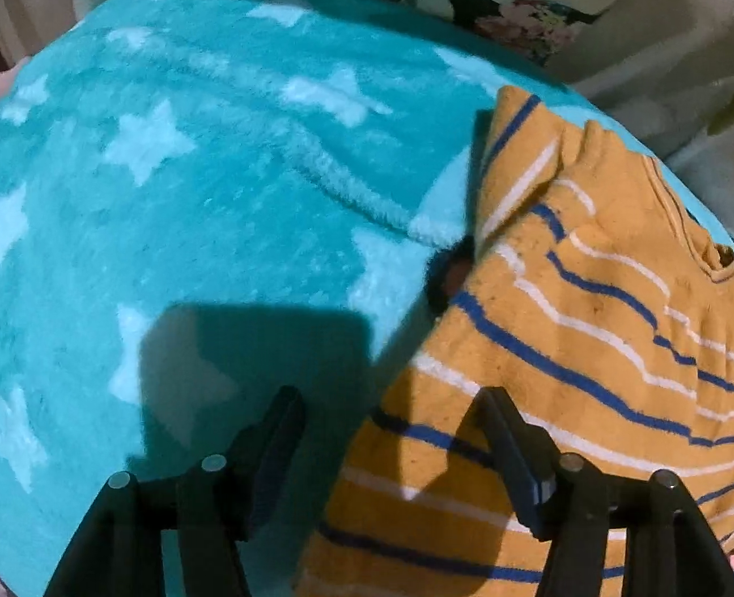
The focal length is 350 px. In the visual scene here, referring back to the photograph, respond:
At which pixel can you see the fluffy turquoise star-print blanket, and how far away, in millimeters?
[171, 206], 133 millimeters

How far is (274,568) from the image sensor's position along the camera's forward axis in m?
0.103

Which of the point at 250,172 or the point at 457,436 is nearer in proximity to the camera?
the point at 457,436

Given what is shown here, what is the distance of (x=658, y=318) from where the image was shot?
128 millimetres

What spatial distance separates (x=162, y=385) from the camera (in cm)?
11.6

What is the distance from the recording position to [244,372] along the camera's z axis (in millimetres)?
122

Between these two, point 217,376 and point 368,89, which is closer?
point 217,376

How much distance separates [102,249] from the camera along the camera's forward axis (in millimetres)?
123

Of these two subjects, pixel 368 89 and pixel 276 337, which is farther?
pixel 368 89

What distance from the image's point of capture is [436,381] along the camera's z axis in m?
0.112

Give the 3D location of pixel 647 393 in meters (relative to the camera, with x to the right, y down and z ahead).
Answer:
(0.128, 0.044, 0.118)

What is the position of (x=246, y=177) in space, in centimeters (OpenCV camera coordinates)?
(-5.4, -5.3, 14.1)

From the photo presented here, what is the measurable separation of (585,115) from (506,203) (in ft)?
0.512

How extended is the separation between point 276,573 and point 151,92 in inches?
9.48

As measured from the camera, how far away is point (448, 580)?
0.305 ft

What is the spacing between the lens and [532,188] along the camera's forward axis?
0.440ft

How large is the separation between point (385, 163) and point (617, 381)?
0.456ft

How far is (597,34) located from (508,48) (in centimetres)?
9.3
